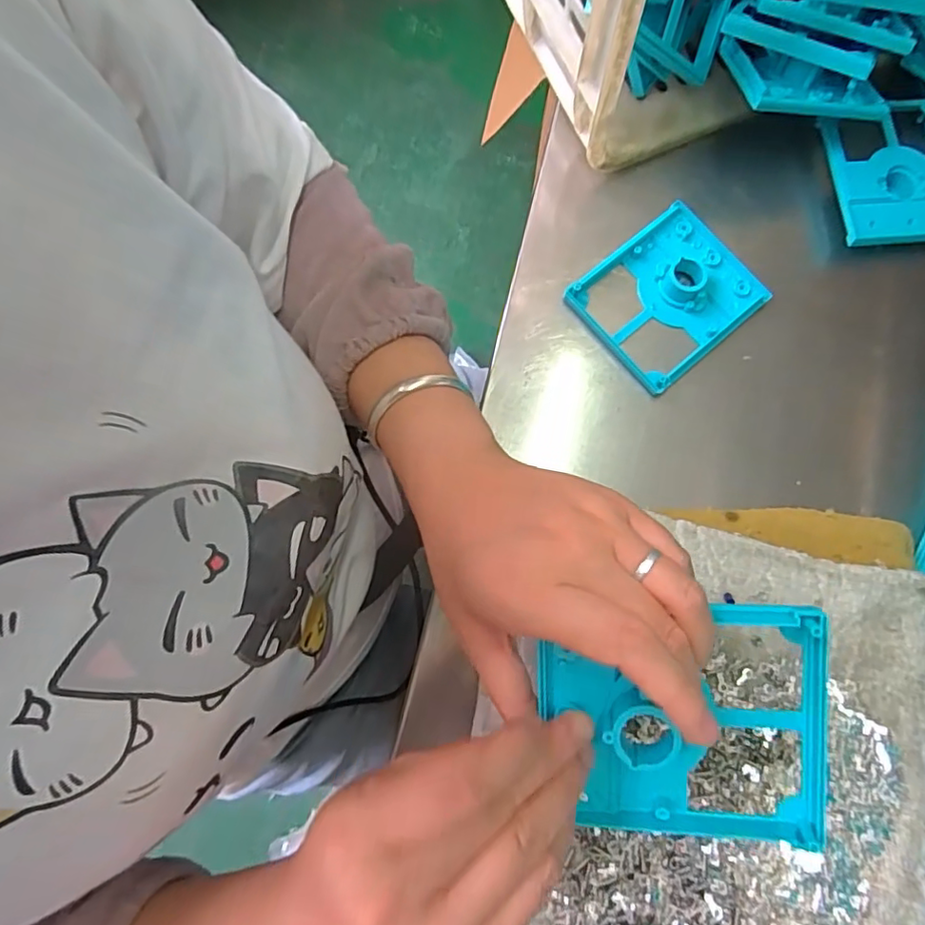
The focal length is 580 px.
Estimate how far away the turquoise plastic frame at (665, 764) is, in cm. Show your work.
Edge pixels: (538, 709), (827, 709)
Physical size ≈ 11.7 cm
Size in pixels = 827 − 538 = 289 px
Distance = focal length × physical size ÷ size in pixels = 580 × 11.7 ÷ 289 = 23.5 cm
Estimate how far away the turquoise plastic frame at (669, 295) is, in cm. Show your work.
Edge pixels: (607, 348), (725, 245)
Physical size ≈ 11.0 cm
Size in pixels = √((725 − 607)² + (348 − 245)²) = 157 px
Distance = focal length × physical size ÷ size in pixels = 580 × 11.0 ÷ 157 = 40.6 cm
